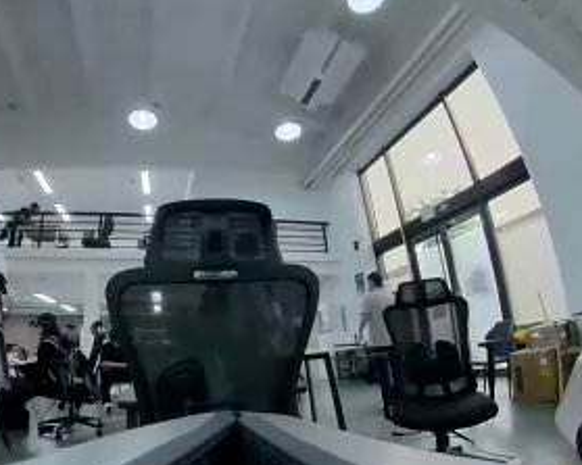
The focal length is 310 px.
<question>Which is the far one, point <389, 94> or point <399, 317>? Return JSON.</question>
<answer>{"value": "point <389, 94>"}</answer>
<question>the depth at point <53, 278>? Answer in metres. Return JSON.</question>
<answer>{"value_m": 4.96}</answer>
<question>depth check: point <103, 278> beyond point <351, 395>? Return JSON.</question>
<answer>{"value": true}</answer>
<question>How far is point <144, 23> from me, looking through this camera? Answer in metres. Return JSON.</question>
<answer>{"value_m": 4.41}</answer>
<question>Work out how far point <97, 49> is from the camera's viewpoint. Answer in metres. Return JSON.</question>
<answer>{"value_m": 4.51}</answer>
